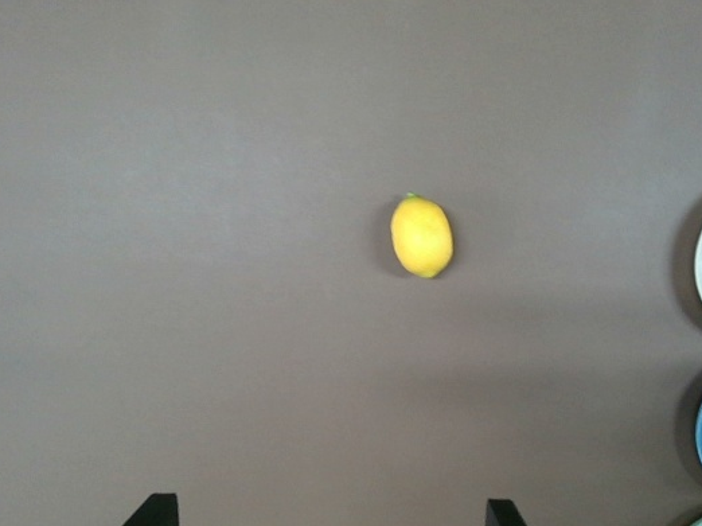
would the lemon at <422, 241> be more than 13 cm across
No.
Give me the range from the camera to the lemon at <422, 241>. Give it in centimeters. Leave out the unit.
54.7
